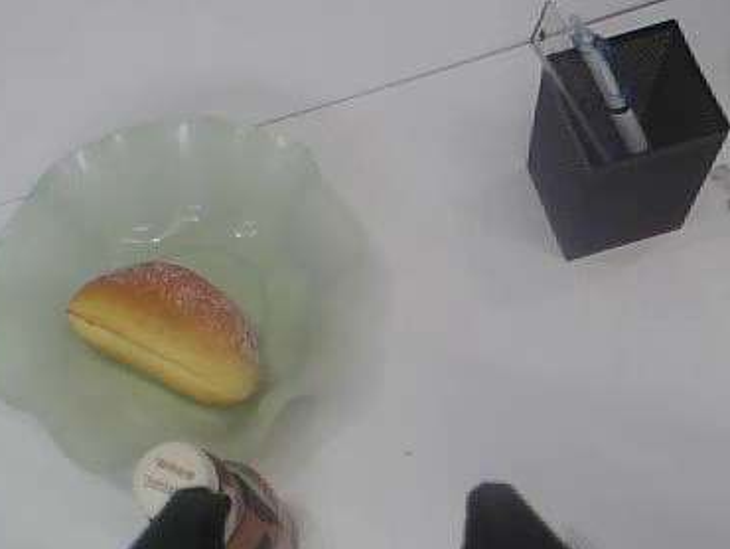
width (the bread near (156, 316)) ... 0.059 m
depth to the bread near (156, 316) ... 0.519 m
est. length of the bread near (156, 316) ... 0.104 m
